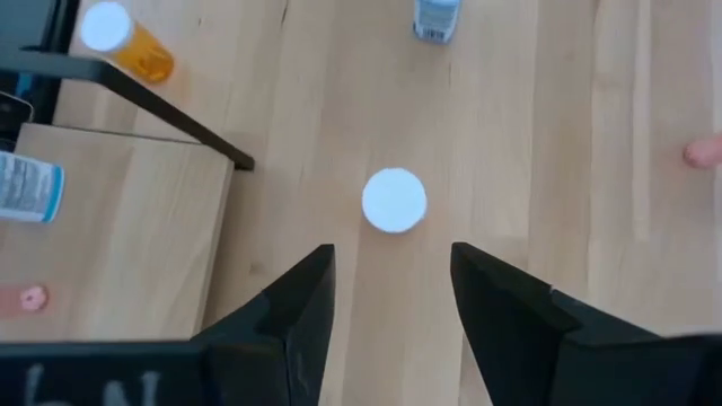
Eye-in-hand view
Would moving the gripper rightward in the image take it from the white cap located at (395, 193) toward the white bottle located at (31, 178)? No.
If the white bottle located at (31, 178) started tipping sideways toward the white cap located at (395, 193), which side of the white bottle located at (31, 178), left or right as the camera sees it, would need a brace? Right.
